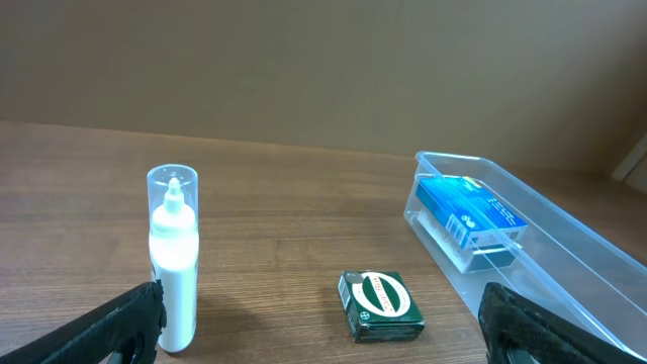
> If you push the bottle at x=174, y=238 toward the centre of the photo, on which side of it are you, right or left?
left
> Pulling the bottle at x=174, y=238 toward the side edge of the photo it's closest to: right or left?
left
